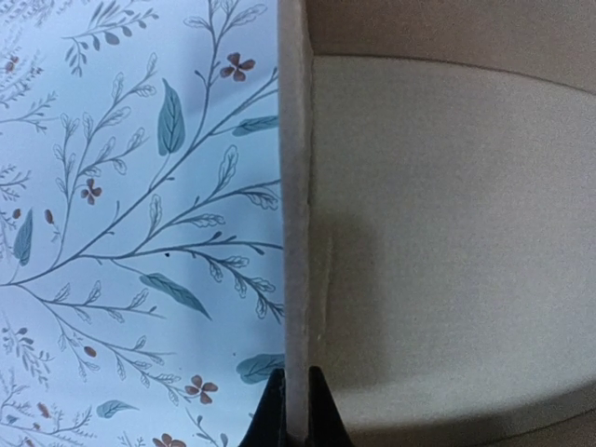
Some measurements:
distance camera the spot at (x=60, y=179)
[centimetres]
12.9 cm
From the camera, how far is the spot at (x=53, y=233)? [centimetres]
12.9 cm
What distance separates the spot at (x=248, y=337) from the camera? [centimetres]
12.2 cm
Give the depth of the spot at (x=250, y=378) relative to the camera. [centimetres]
12.2 cm
